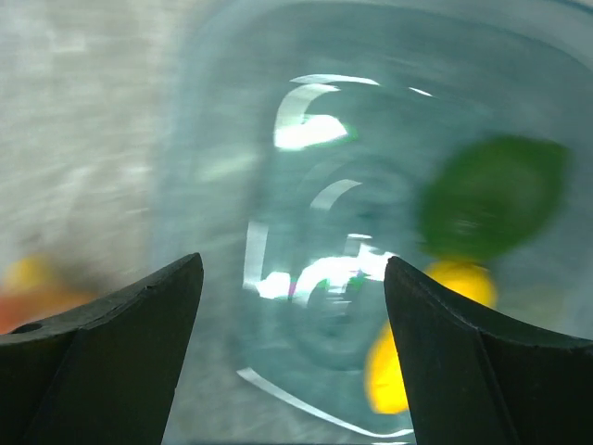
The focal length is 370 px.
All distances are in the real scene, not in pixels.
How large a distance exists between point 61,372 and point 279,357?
0.279 meters

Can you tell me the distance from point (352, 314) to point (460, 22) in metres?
0.219

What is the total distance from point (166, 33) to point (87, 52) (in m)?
0.088

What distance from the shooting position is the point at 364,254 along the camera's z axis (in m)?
0.279

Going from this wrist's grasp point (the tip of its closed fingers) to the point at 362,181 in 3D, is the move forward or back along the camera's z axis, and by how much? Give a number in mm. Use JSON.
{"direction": "forward", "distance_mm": 118}

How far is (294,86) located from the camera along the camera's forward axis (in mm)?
269

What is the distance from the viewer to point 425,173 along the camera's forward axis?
252 mm

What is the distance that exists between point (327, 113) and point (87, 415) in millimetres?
233

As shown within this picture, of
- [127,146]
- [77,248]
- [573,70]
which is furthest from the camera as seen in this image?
[77,248]

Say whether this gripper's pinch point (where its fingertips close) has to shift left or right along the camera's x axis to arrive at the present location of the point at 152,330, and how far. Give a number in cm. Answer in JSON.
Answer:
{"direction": "left", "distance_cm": 3.8}

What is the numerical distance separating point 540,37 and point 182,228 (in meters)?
0.302

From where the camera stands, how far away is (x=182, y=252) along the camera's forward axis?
1.108ft

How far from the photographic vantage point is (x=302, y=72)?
0.870ft

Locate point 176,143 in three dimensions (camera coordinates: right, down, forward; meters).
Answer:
(-0.110, -0.067, 0.314)

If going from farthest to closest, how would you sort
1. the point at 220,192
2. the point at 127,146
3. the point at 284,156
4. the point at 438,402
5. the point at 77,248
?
the point at 77,248 → the point at 127,146 → the point at 220,192 → the point at 284,156 → the point at 438,402

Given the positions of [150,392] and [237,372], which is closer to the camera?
[150,392]

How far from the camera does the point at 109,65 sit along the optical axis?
1.049 ft

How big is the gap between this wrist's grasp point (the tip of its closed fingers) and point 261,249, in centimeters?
16.2

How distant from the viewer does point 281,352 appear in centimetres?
32.5

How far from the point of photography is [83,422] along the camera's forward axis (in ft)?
0.242

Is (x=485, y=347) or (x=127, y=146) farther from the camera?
(x=127, y=146)

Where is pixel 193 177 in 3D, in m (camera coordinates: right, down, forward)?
(-0.096, -0.037, 0.316)

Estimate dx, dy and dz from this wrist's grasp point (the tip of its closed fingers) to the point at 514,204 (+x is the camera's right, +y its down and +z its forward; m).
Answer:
(0.116, -0.027, 0.040)

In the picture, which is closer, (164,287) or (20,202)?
(164,287)

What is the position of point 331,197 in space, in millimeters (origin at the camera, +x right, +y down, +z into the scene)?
(21, -18, 278)

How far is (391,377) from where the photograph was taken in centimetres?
24.8

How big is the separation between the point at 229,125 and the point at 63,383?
0.827 ft
